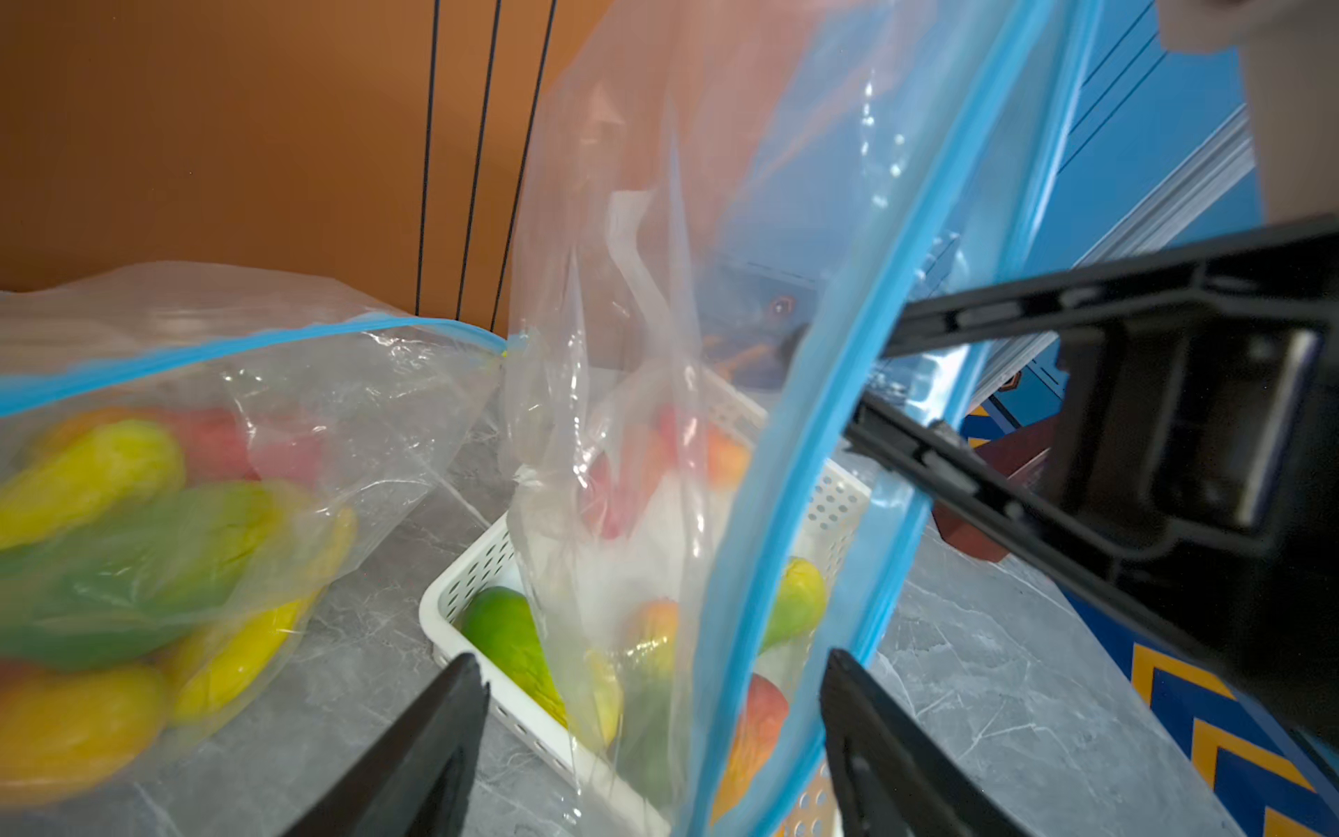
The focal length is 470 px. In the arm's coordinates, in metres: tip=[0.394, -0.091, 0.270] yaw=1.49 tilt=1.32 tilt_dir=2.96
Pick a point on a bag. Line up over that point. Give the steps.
Bag: pixel (220, 486)
Spot straight below the gripper: below the image
Gap right in the image ≈ -0.160 m
Gap up in the image ≈ 0.102 m
Image right, in the arm's axes = (cos(yaw), sin(yaw)) = (cos(1.49), sin(1.49)) = (0.081, 0.997)
Image up, in the arm's axes = (-sin(yaw), cos(yaw)) = (-0.997, 0.081)
Move = gap right × image right + gap up × image up = -0.160 × (0.081, 0.997) + 0.102 × (-0.997, 0.081) = (-0.115, -0.151) m
Goal = tip + move = (0.394, -0.091) + (-0.115, -0.151) = (0.279, -0.242) m
Length of the move = √((-0.115)² + (-0.151)²) = 0.190 m
Lined up already (within 0.02 m)? 0.190 ≥ 0.02, so no
